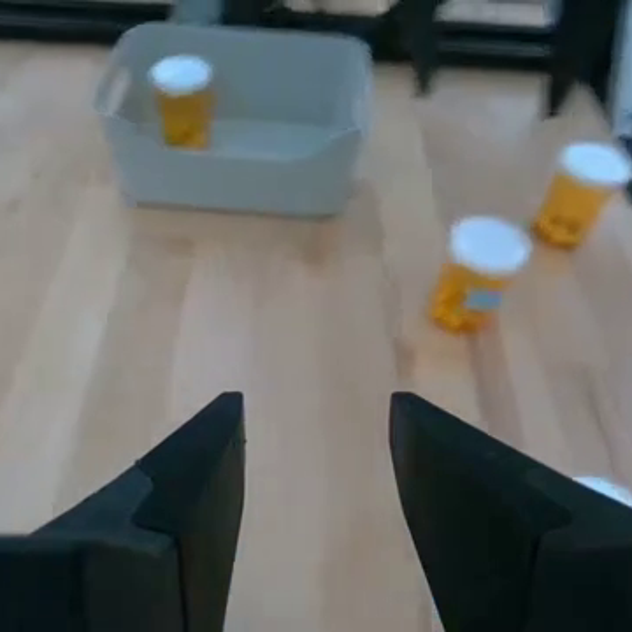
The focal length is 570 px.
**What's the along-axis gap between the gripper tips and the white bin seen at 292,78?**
approximately 43.0cm

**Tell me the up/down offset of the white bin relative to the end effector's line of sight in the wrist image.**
up: 8.5cm

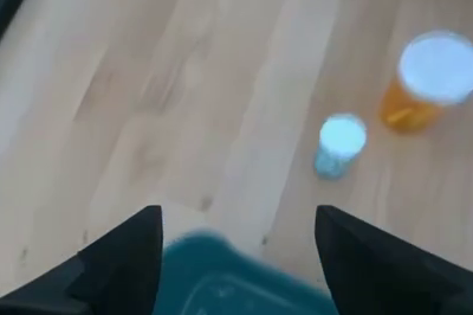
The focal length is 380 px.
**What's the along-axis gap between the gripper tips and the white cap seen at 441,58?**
approximately 13.9cm

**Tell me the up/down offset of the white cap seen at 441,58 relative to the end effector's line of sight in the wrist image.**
up: 3.3cm

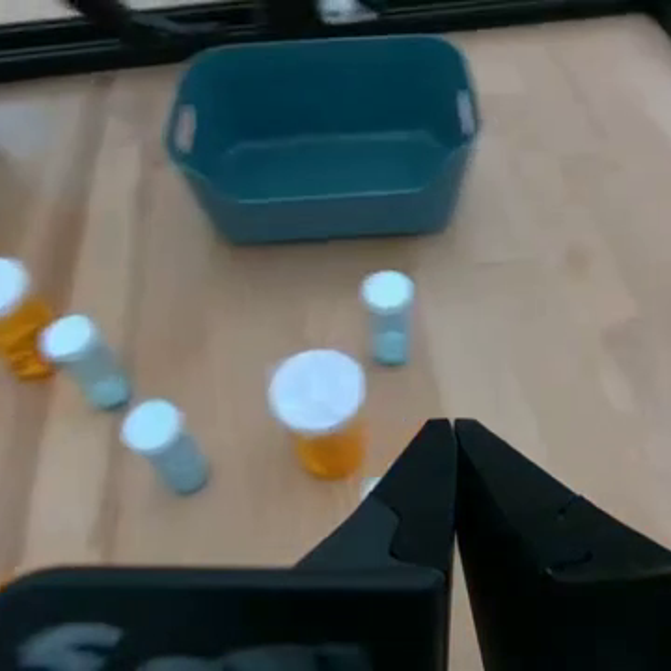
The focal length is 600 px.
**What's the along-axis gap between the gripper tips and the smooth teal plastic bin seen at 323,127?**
approximately 42.2cm

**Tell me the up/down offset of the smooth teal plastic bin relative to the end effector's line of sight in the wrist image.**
up: 4.4cm

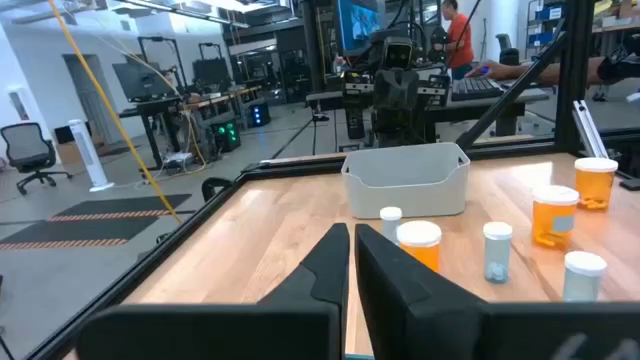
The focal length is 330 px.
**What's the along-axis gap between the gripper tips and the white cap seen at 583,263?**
approximately 12.7cm

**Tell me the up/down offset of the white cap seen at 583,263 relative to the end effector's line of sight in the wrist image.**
down: 9.5cm

